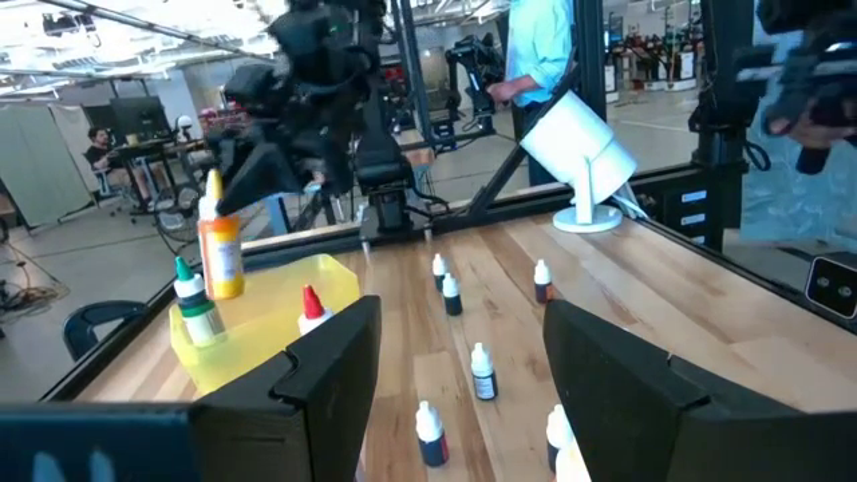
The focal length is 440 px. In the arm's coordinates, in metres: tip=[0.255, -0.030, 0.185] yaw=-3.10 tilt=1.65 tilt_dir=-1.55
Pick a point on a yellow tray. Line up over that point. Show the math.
Yellow tray: at (255, 336)
Where the gripper would land: below the image
Error right in the image ≈ -0.208 m
Error up in the image ≈ 0.284 m
Image right, in the arm's axes = (cos(yaw), sin(yaw)) = (cos(-3.10), sin(-3.10)) = (-0.999, -0.042)
Image up, in the arm's axes = (-sin(yaw), cos(yaw)) = (0.042, -0.999)
Move = error right × image right + error up × image up = -0.208 × (-0.999, -0.042) + 0.284 × (0.042, -0.999) = (0.220, -0.275) m
New position = tip + move = (0.255, -0.030) + (0.220, -0.275) = (0.475, -0.305) m
Length of the move = √(0.220² + (-0.275)²) = 0.352 m
Lined up to begin with (within 0.02 m)? 0.352 ≥ 0.02, so no
